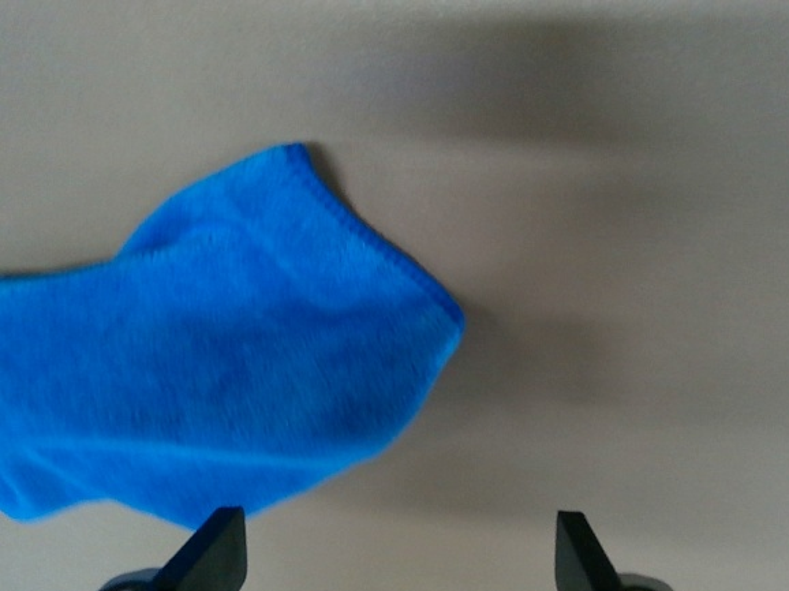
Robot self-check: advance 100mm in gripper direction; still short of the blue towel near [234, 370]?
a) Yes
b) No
b
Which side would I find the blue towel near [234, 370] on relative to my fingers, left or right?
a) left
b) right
a
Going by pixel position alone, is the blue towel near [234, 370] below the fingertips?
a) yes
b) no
b
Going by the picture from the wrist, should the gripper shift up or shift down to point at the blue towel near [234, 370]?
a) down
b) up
b
